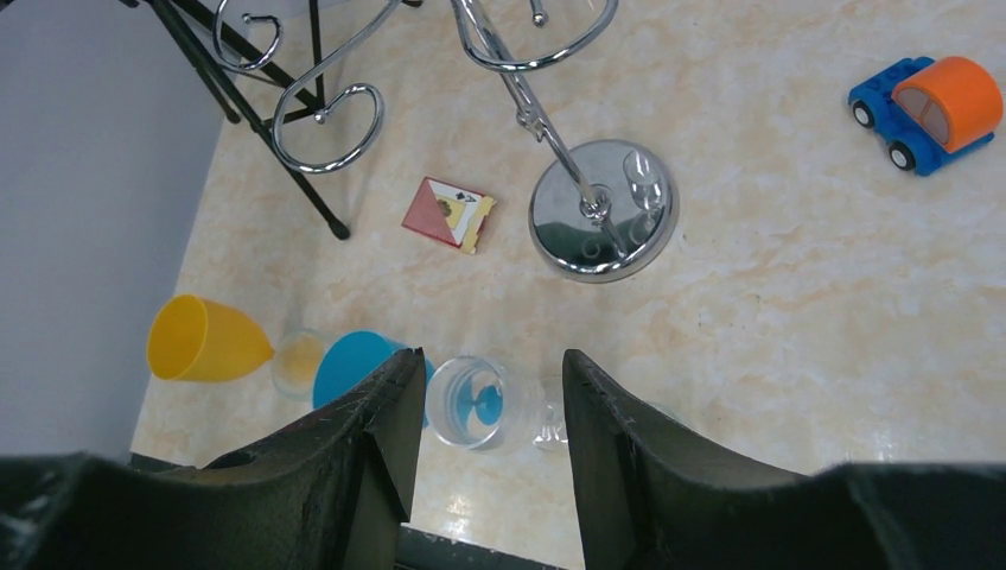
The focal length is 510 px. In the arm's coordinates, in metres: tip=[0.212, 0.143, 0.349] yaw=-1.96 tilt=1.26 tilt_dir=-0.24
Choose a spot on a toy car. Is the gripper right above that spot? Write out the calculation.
Toy car: at (927, 101)
Spot straight below the gripper: (661, 439)
Offset right in the picture ≈ 0.219 m
Offset up in the picture ≈ 0.222 m
Picture right, in the arm's axes = (cos(yaw), sin(yaw)) = (cos(-1.96), sin(-1.96)) = (-0.379, -0.925)
Picture up, in the arm's axes = (-sin(yaw), cos(yaw)) = (0.925, -0.379)
Move = offset right × picture right + offset up × picture up = 0.219 × (-0.379, -0.925) + 0.222 × (0.925, -0.379) = (0.122, -0.287) m
New position = tip + move = (0.212, 0.143) + (0.122, -0.287) = (0.334, -0.144) m
Length of the move = √(0.122² + (-0.287)²) = 0.312 m
Lined up (within 0.02 m)? 0.312 ≥ 0.02, so no
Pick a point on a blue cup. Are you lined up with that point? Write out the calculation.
Blue cup: at (361, 350)
Spot straight below the gripper: (661, 439)
Offset right in the picture ≈ -0.196 m
Offset up in the picture ≈ 0.060 m
Picture right, in the arm's axes = (cos(yaw), sin(yaw)) = (cos(-1.96), sin(-1.96)) = (-0.379, -0.925)
Picture up, in the arm's axes = (-sin(yaw), cos(yaw)) = (0.925, -0.379)
Move = offset right × picture right + offset up × picture up = -0.196 × (-0.379, -0.925) + 0.060 × (0.925, -0.379) = (0.130, 0.159) m
New position = tip + move = (0.212, 0.143) + (0.130, 0.159) = (0.342, 0.302) m
Length of the move = √(0.130² + 0.159²) = 0.205 m
Lined up (within 0.02 m)? 0.205 ≥ 0.02, so no
